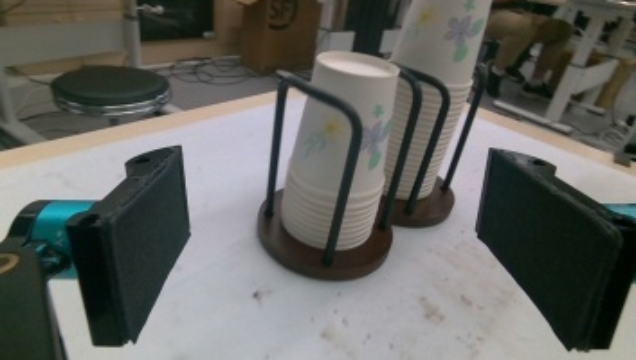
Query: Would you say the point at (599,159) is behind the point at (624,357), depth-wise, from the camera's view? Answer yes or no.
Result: Yes.
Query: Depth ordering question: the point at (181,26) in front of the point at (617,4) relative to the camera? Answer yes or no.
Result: No.
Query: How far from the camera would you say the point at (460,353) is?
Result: 239 mm.
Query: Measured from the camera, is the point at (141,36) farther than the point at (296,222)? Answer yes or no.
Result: Yes.
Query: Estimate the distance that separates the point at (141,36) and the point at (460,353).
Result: 2565 mm.
